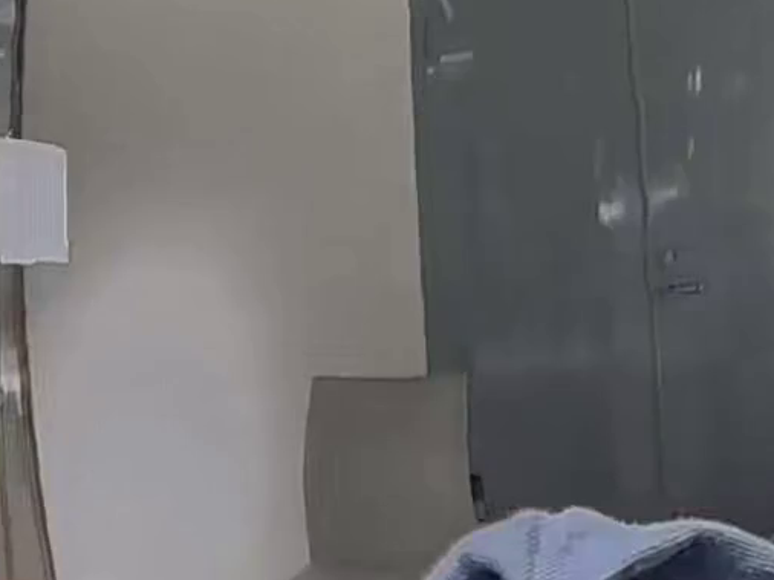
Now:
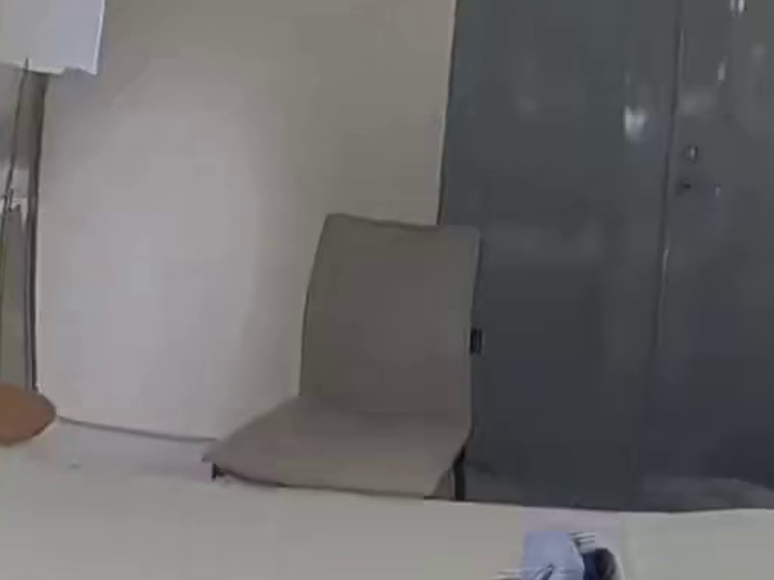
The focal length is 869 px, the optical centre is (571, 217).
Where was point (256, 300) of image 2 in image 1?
[258, 461]
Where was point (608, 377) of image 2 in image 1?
[619, 488]
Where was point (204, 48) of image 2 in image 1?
[172, 217]
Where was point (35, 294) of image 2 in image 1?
[40, 478]
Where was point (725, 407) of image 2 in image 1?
[742, 500]
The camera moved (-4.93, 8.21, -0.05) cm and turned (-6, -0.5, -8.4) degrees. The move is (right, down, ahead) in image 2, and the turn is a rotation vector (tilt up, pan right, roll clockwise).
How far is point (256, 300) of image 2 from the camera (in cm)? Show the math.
Same point in image 1: (258, 461)
Lens distortion: too large to triangulate
Estimated depth ≈ 264.1 cm
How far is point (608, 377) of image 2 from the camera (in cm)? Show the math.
Same point in image 1: (619, 488)
Lens distortion: too large to triangulate
Estimated depth ≈ 277.8 cm
